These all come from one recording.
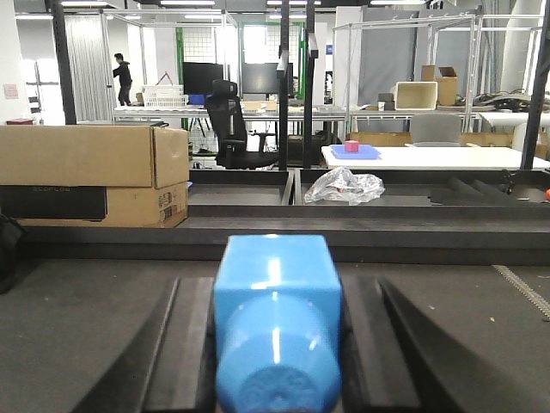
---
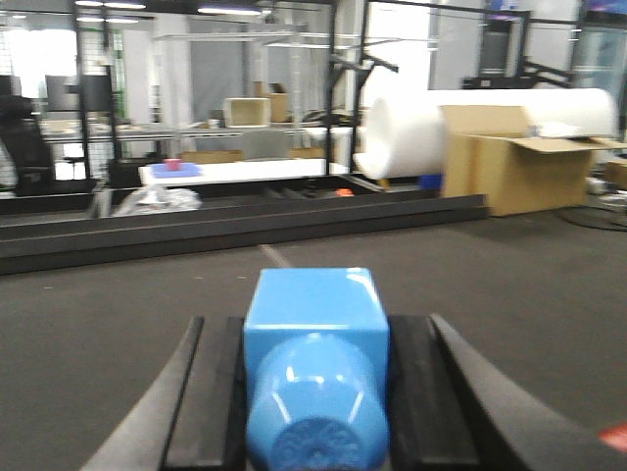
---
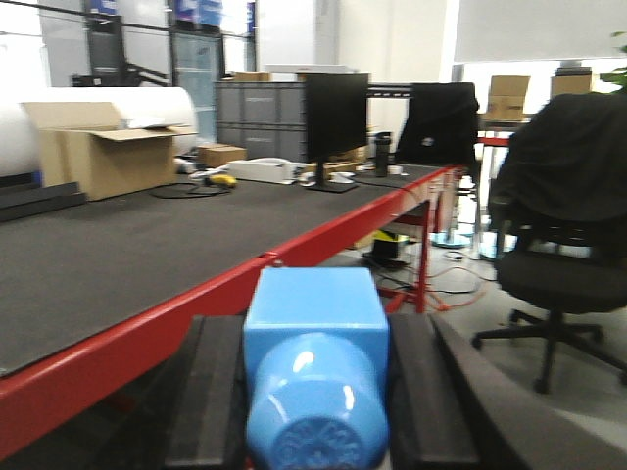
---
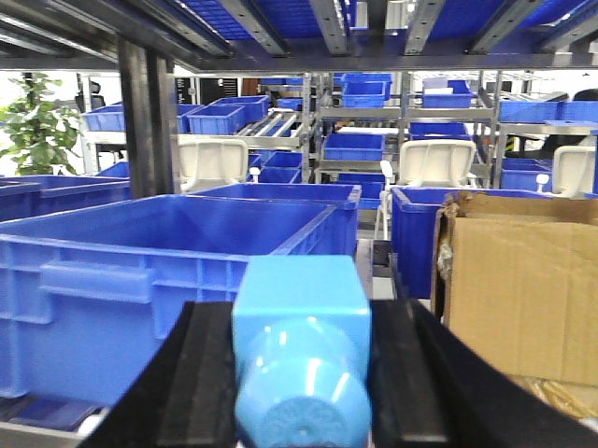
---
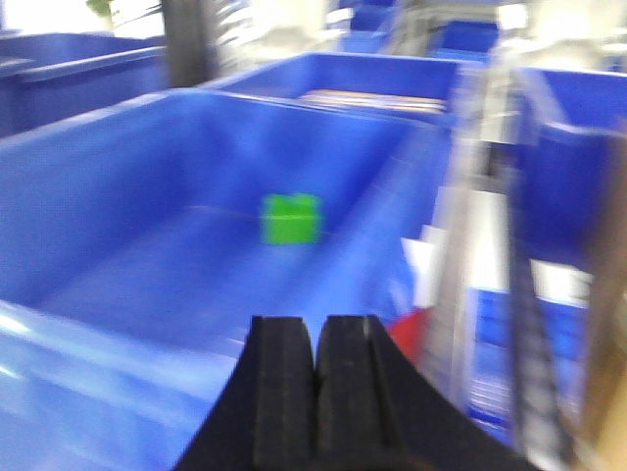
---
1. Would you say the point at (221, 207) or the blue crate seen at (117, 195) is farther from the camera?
point at (221, 207)
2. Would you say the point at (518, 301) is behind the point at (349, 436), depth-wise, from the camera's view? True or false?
true
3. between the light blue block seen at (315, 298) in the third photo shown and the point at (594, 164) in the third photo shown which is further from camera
point at (594, 164) in the third photo shown
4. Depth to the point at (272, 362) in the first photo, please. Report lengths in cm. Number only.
7.9
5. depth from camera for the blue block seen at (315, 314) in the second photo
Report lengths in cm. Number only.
10.3
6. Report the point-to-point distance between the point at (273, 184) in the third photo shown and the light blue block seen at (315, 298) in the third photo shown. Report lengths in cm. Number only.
193.0
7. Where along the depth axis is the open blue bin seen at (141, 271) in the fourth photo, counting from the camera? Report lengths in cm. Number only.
40.1
